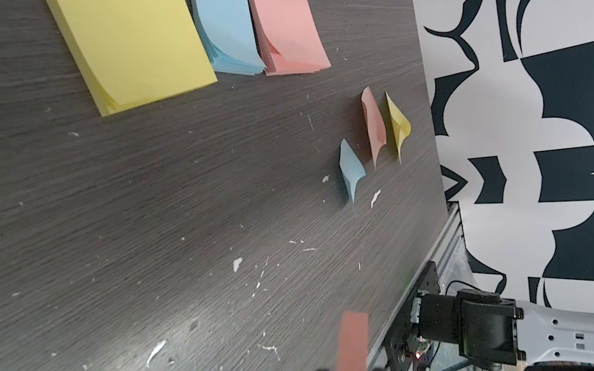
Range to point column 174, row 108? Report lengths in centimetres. 24.7 centimetres.
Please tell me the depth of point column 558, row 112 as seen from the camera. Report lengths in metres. 0.585 metres.
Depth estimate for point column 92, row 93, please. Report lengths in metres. 0.207 metres.
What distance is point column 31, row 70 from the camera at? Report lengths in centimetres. 19.0 centimetres.
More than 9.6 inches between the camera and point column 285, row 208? Yep.
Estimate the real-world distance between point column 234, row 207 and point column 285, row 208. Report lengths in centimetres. 5.9 centimetres.
